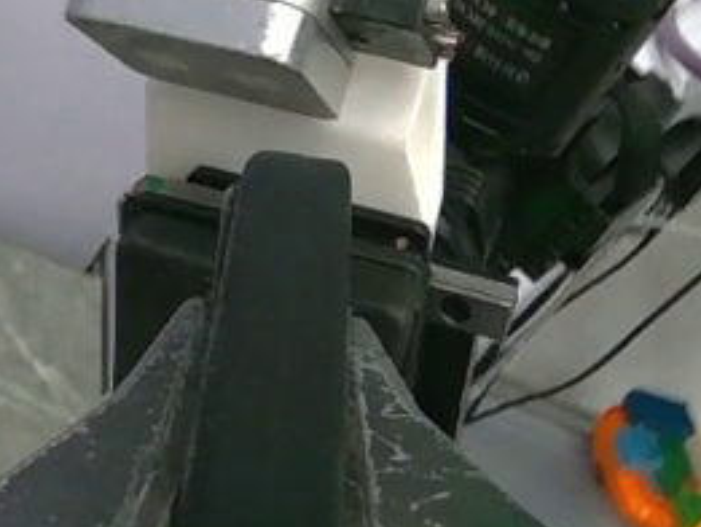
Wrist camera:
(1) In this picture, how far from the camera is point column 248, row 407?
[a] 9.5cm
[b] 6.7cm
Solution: a
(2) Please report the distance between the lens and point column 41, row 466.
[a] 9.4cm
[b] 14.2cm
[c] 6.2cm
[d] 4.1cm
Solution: a
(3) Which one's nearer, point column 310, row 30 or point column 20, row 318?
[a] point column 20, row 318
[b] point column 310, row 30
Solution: b
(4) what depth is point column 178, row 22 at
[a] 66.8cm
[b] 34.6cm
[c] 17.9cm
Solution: c
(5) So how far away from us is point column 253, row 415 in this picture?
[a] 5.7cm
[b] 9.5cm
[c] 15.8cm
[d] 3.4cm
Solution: b
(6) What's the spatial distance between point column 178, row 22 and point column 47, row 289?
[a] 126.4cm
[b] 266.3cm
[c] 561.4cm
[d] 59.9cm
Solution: d
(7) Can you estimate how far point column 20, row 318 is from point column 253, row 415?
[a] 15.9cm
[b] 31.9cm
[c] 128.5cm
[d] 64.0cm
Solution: d
